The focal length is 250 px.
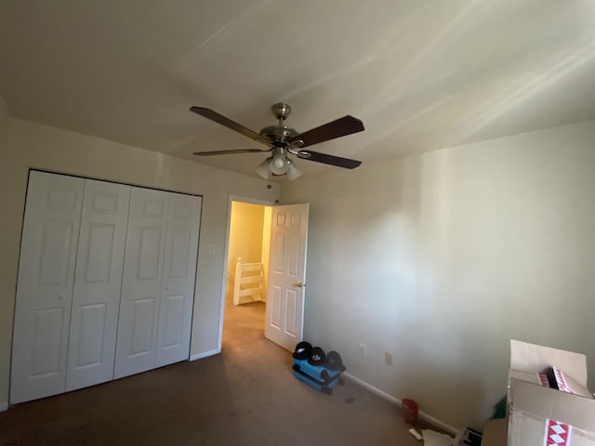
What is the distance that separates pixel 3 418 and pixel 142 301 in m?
1.21

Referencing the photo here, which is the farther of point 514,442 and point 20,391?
point 20,391

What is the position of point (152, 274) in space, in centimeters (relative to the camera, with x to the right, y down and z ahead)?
(-164, 59, 281)

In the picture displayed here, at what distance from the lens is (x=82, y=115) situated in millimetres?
2002

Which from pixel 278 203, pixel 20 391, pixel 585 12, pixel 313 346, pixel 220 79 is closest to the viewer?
pixel 585 12

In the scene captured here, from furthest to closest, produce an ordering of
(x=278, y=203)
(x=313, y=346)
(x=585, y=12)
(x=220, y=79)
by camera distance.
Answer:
(x=278, y=203), (x=313, y=346), (x=220, y=79), (x=585, y=12)

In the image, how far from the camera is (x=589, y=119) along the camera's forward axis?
5.43ft

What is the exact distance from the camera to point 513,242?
1.90 metres

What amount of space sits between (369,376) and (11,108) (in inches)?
158

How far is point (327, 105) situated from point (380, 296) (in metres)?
1.98

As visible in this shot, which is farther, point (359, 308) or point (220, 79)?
point (359, 308)

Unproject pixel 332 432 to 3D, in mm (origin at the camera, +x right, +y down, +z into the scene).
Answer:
(285, 1711, 2021)

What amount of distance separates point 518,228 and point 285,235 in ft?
8.26

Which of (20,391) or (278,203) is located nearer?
(20,391)

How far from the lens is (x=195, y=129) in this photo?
2131 mm

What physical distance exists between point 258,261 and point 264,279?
1.58ft

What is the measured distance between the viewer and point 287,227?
11.7ft

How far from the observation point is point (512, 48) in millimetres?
1137

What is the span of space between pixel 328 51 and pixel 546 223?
1929 mm

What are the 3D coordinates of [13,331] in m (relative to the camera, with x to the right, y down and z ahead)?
(-2.44, 0.93, 2.12)

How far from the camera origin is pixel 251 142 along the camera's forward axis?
2.33 metres

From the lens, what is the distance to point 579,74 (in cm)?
127

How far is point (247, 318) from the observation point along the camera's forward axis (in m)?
4.70
